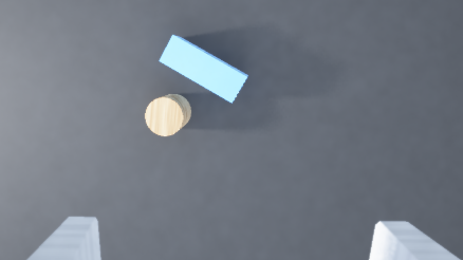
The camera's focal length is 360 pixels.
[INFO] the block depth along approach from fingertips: 9.2 in
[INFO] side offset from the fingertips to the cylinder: left by 1.4 in
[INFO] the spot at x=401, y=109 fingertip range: 11.6 in
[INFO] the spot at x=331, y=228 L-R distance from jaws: right by 4.8 in
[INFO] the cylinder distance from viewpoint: 12.7 in
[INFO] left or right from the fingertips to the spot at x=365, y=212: right
